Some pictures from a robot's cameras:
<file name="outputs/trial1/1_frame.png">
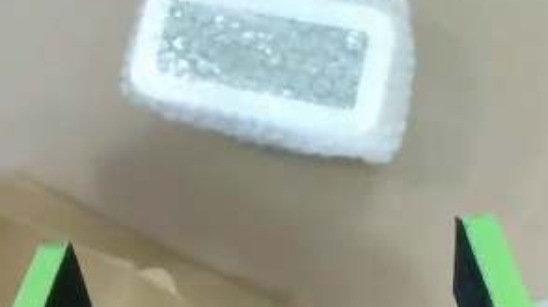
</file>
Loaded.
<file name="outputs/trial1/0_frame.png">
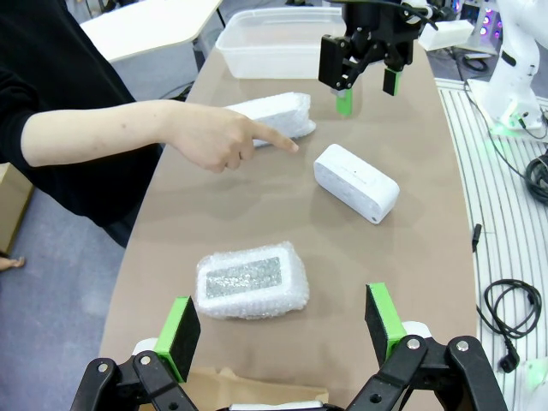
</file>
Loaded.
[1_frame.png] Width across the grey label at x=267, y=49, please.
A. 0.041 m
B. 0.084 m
A
